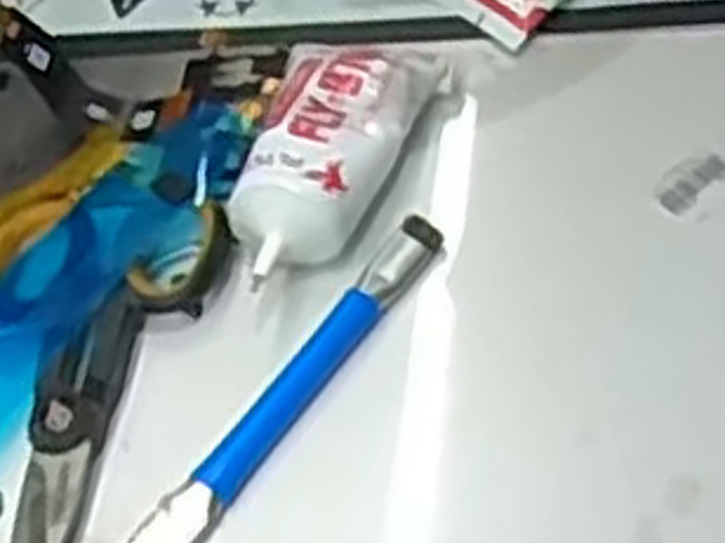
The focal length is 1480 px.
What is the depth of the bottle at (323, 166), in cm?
49.0
